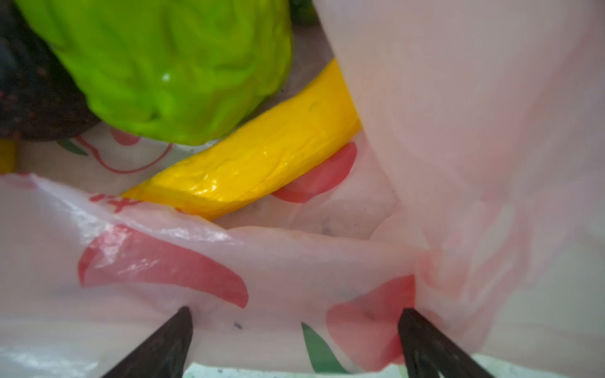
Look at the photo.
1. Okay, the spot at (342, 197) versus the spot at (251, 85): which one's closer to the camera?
the spot at (251, 85)
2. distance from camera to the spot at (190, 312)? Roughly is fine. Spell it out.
nine centimetres
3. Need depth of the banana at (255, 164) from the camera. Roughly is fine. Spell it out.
eight centimetres
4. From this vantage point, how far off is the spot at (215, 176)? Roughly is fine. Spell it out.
eight centimetres
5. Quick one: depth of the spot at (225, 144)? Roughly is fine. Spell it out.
eight centimetres
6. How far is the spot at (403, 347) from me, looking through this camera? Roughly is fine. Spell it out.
nine centimetres
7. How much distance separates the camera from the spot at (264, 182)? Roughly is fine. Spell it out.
eight centimetres
